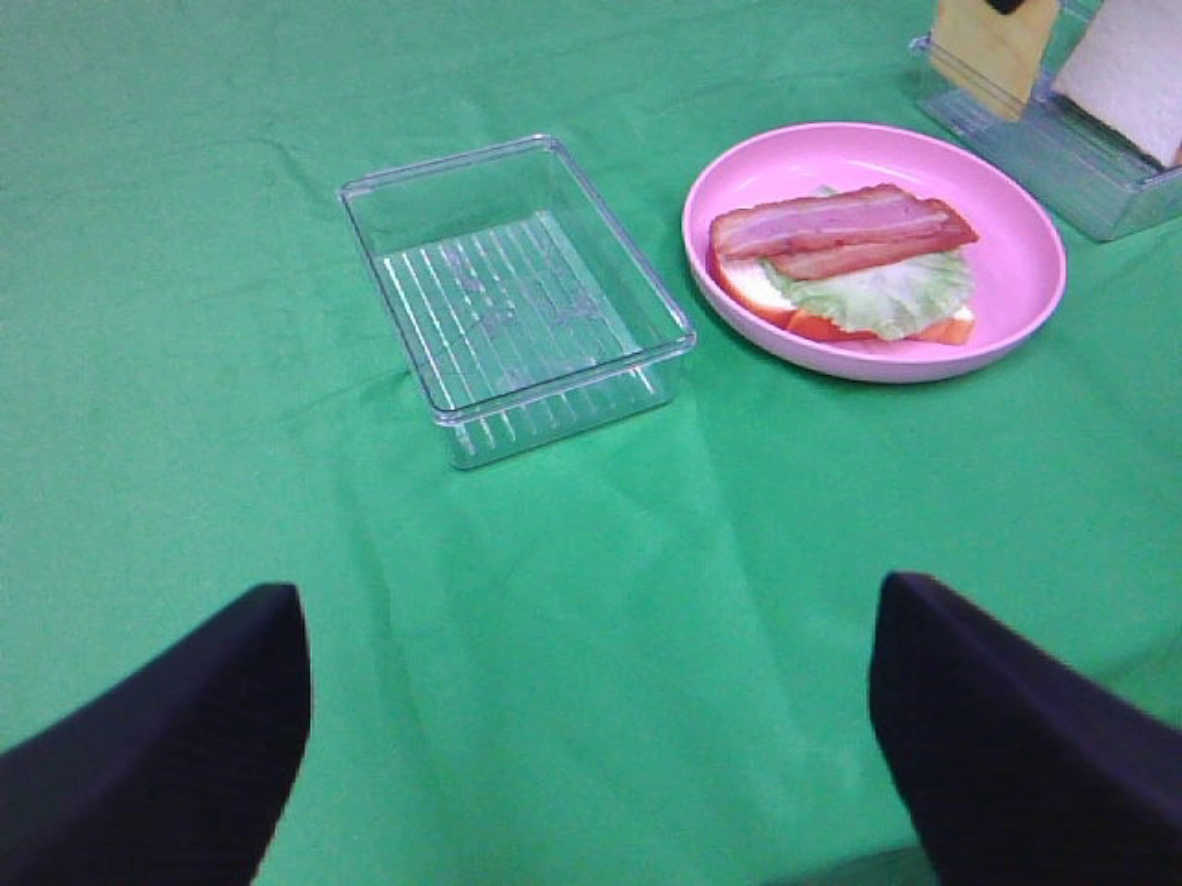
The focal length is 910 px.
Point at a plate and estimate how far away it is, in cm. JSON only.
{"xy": [1016, 259], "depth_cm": 53.1}
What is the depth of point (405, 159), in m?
0.61
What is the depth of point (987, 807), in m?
0.09
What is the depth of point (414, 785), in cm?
34.8
